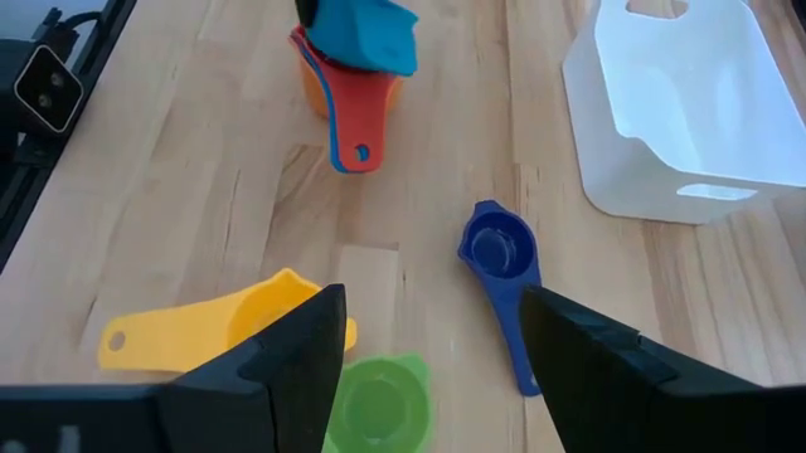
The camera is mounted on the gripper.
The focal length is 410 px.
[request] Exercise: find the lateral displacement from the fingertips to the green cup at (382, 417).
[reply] 2.2 cm left
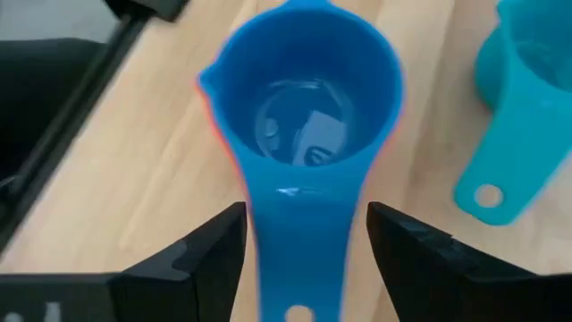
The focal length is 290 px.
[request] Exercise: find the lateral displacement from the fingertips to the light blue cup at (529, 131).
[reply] 9.9 cm right
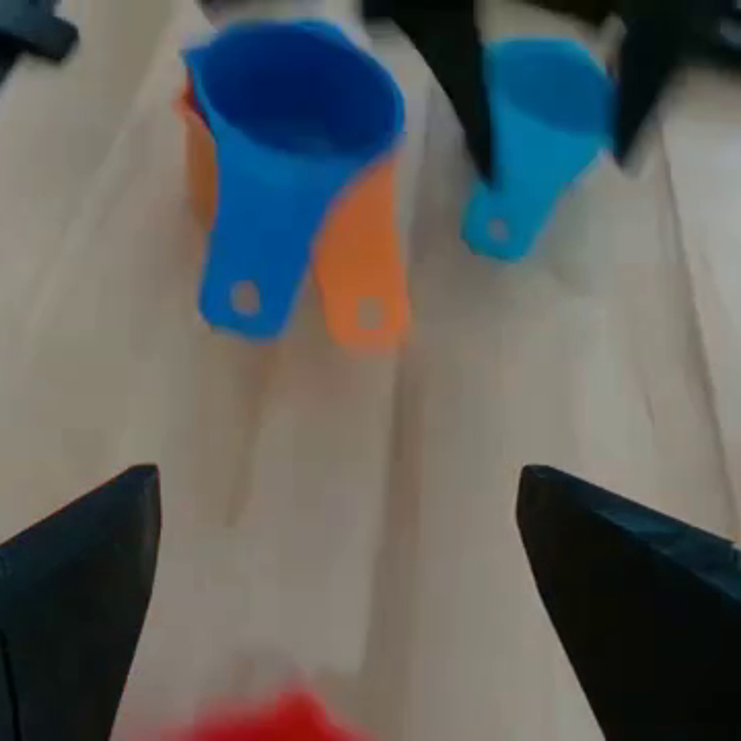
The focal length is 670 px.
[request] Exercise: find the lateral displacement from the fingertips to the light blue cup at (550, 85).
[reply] 11.9 cm right
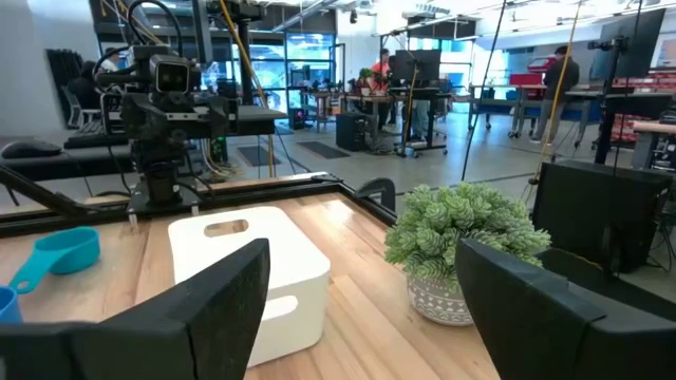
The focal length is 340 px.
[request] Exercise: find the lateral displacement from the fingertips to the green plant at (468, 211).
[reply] 11.6 cm right
